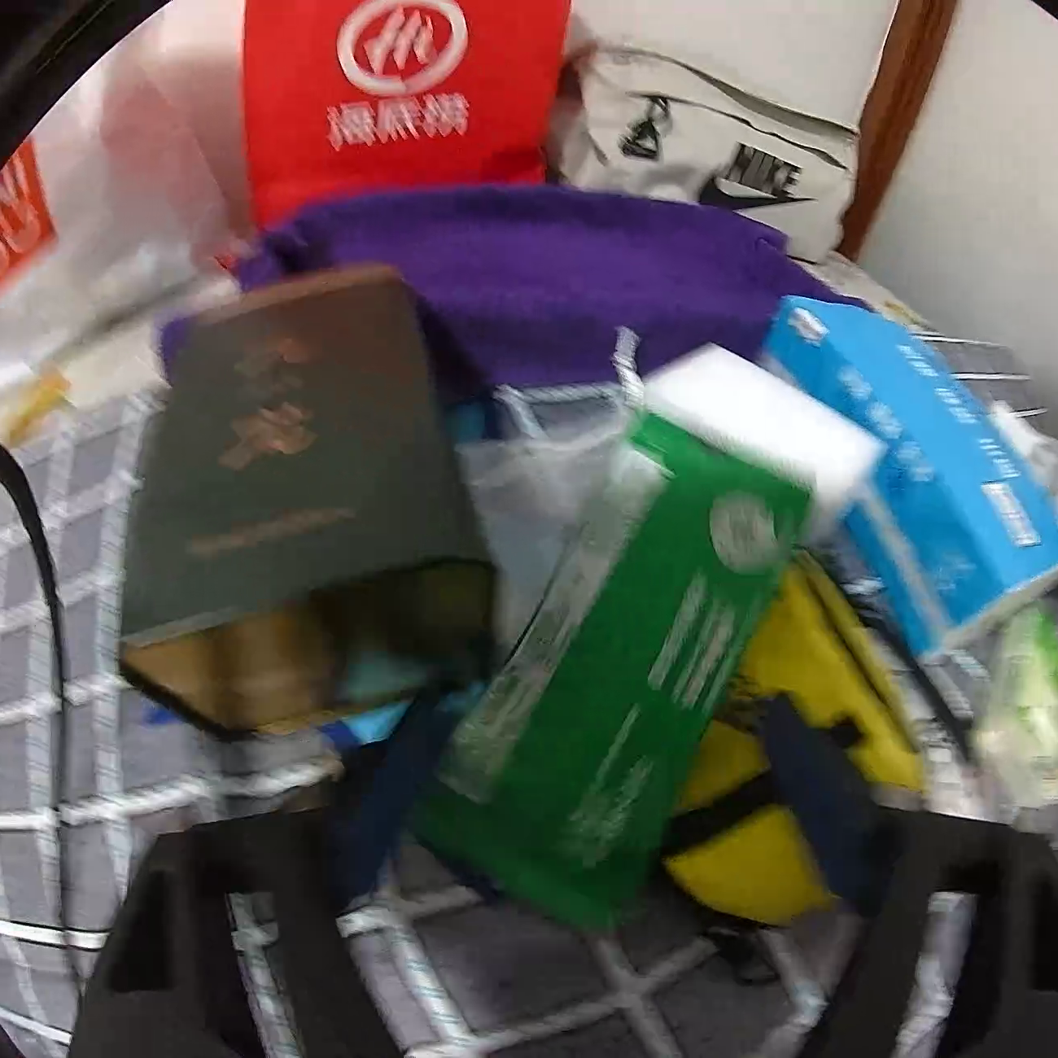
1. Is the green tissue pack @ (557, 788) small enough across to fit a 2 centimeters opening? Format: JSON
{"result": false}
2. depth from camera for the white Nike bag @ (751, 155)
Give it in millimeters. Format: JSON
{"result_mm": 308}
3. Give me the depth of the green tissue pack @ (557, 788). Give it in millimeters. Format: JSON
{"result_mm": 96}
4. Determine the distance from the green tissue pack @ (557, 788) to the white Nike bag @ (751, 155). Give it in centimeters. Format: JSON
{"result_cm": 47.4}
